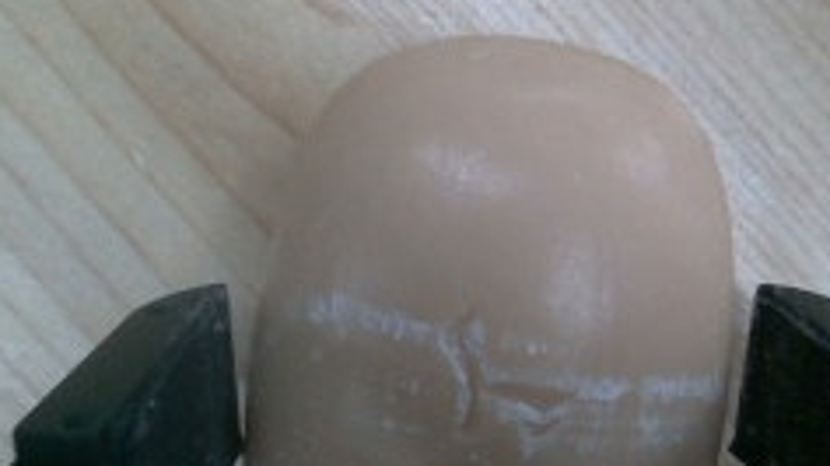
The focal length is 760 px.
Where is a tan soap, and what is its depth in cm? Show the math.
Position in the image: (488, 394)
Edges: (254, 369), (722, 411)
Size in the image = √((722 - 254)² + (411 - 369)²) = 470 px
True size ≈ 5.1 cm
Distance from the camera = focal length × true size / size in the image = 760 × 5.1 / 470 = 8.2 cm
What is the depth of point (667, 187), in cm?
7.8
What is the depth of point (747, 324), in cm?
10.1
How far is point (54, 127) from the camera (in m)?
0.11
